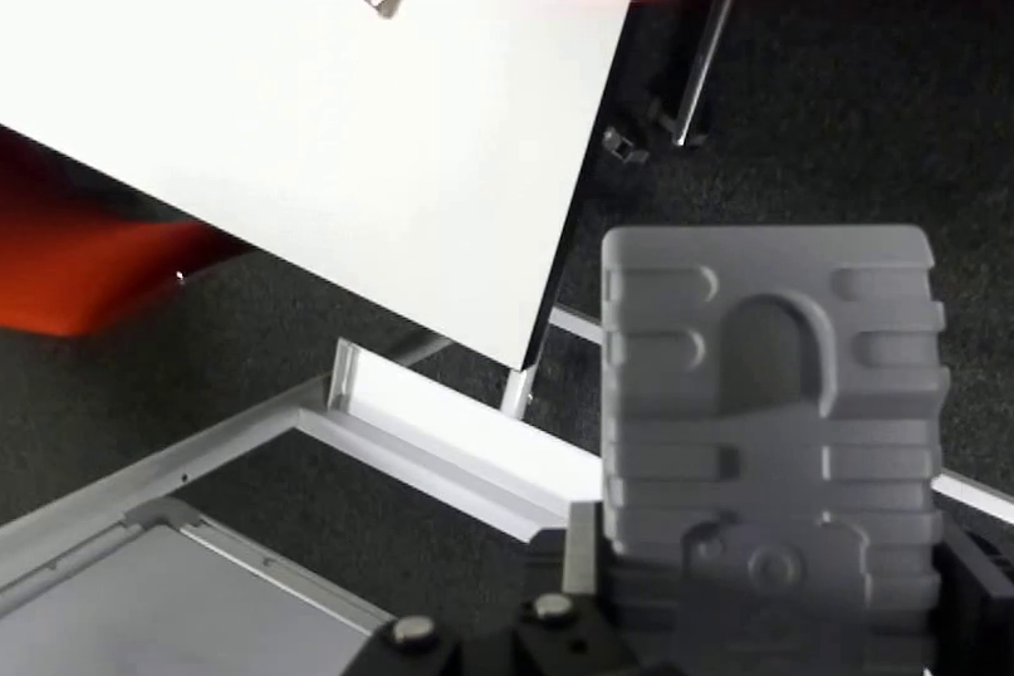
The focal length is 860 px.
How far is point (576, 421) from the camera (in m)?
1.54
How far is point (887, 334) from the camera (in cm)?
13.9
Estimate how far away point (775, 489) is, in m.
0.14
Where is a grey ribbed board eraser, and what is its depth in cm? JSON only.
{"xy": [775, 322], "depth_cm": 14.0}
